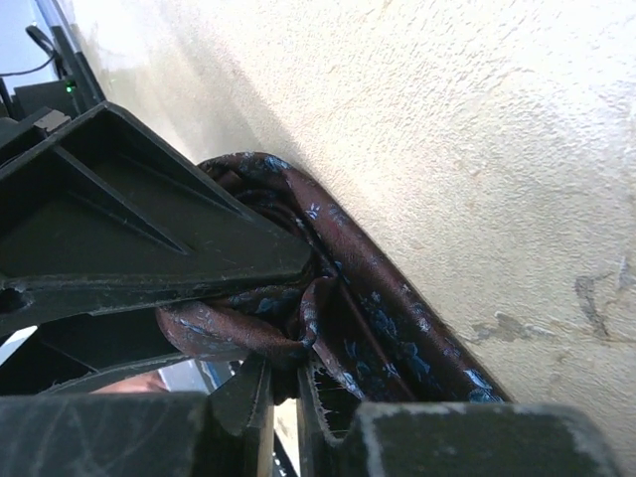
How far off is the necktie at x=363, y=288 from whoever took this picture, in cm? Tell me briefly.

Relative to the camera, the necktie at x=363, y=288 sits at a depth of 12.7 centimetres.

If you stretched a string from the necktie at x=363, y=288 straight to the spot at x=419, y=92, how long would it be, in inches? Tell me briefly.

Between the necktie at x=363, y=288 and the spot at x=419, y=92, the distance is 2.3 inches.

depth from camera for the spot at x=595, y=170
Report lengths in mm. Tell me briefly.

The range from the camera to the spot at x=595, y=170 is 70 millimetres.

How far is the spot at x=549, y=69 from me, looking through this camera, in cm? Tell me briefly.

From the viewpoint of this photo, the spot at x=549, y=69 is 7.0 centimetres away.

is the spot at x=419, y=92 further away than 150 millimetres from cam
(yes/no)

no

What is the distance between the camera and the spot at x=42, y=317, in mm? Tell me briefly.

The range from the camera to the spot at x=42, y=317 is 104 millimetres.

